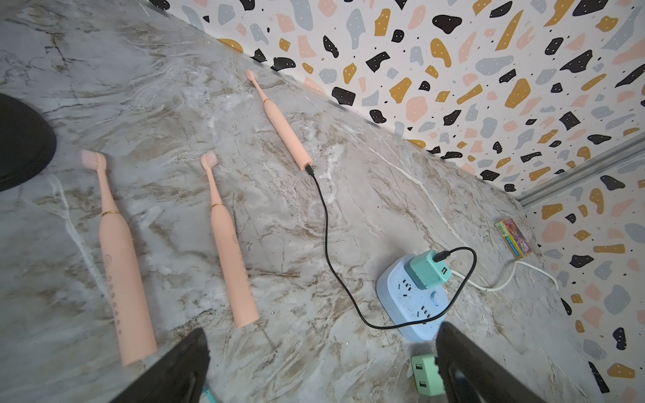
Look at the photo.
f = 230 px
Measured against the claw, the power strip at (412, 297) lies right.
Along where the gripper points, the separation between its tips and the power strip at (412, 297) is 171 millimeters.
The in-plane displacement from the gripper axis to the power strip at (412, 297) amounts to 132 millimeters right and 160 millimeters down.
